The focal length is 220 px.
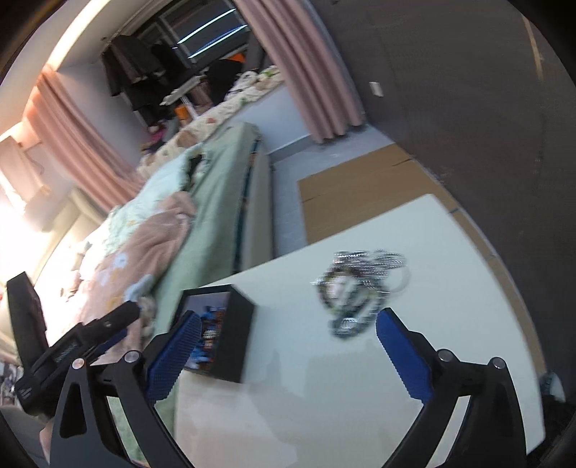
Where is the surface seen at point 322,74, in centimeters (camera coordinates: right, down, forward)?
(23.0, -114.7, 113.1)

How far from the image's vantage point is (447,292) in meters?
0.187

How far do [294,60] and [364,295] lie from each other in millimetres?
1482

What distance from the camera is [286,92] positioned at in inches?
52.37

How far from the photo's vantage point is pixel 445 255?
0.693 ft

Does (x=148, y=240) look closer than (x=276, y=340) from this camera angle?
No

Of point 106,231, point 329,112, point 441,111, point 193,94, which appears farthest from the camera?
point 193,94

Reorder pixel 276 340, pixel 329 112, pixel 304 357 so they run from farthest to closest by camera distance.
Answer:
pixel 329 112, pixel 276 340, pixel 304 357

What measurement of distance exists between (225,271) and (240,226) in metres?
0.254

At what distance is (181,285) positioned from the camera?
17.25 inches

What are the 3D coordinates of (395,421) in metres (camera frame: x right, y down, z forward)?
(0.098, 0.160, 0.137)

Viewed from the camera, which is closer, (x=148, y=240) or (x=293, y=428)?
(x=293, y=428)

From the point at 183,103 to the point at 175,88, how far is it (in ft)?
2.956

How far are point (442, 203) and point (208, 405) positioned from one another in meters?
1.000

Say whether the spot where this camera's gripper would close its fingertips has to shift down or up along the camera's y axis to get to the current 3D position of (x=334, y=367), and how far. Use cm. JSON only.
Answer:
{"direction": "down", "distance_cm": 8.9}

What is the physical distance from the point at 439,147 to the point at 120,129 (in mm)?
2658

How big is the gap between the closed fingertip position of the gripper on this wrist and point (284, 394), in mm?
148

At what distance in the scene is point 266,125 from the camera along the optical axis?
150.9 centimetres

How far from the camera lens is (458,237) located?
8.33 inches

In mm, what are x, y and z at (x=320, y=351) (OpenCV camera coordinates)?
(36, 115, 222)

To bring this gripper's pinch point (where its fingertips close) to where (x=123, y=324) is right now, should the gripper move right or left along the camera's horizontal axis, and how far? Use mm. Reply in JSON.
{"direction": "left", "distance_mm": 141}

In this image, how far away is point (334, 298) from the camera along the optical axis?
25.4 centimetres

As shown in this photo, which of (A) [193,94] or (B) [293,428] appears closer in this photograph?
(B) [293,428]

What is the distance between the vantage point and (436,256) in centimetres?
21.7

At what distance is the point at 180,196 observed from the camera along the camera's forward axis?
661mm

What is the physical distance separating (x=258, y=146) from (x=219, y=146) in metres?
0.322

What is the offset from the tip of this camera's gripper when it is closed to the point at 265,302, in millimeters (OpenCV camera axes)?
(-32, 42, 173)
